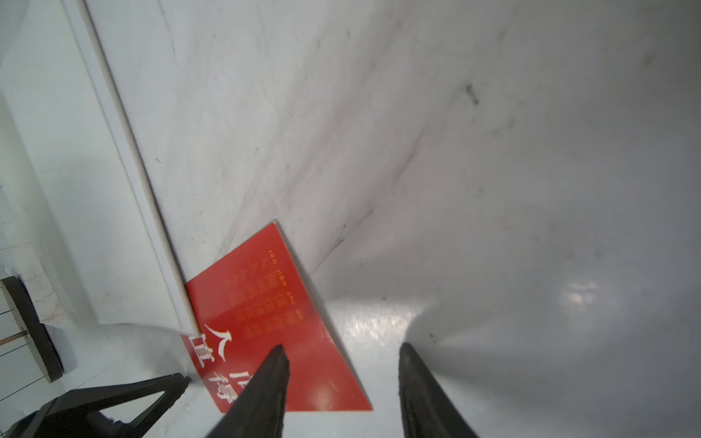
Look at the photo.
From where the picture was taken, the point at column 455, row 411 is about 6.4 cm away.
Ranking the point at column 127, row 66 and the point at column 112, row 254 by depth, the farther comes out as the point at column 112, row 254.
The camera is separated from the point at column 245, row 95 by 10.6 cm.
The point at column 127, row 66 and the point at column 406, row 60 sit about 16.4 cm from each other.
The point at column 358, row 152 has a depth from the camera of 8.8 cm.
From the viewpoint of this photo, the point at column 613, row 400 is 6.8 cm away.
